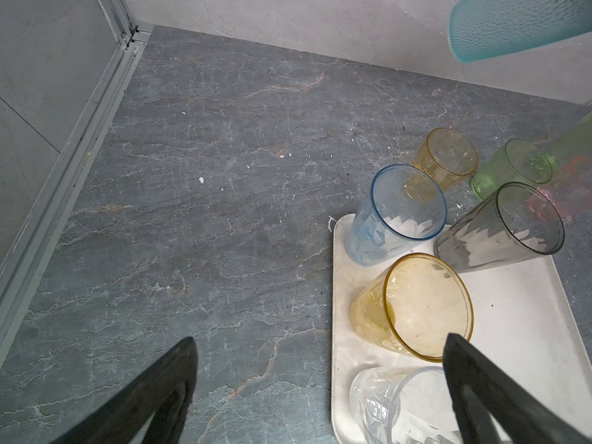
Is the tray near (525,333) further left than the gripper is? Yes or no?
no
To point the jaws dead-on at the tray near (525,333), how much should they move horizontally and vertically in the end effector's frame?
0.305 m right, 0.230 m down.
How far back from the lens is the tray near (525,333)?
About 0.367 m.
